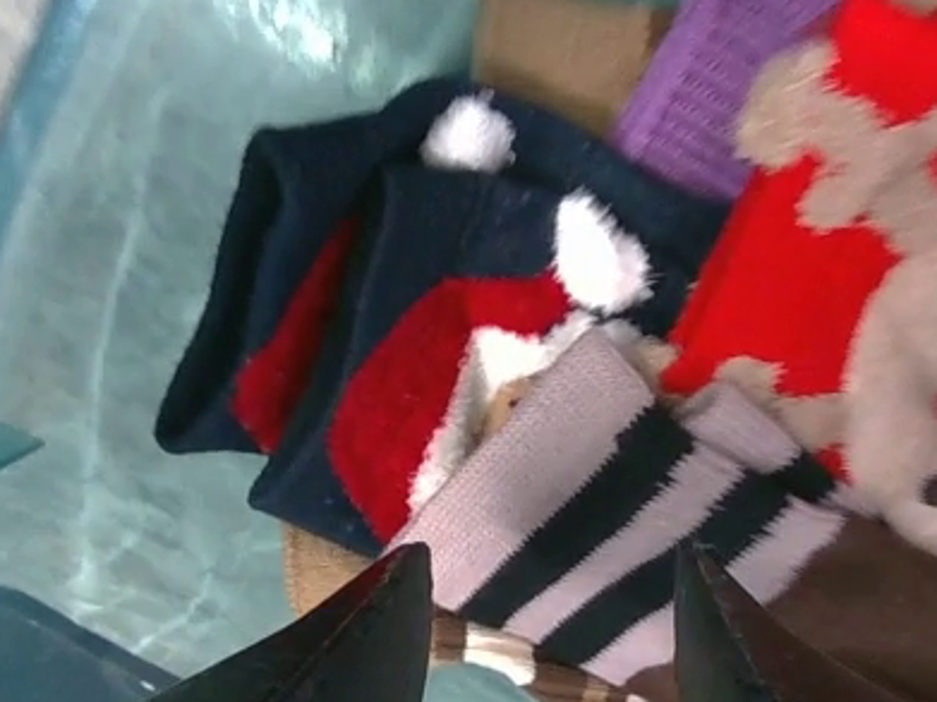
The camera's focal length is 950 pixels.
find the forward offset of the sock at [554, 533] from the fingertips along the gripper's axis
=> 0.7in
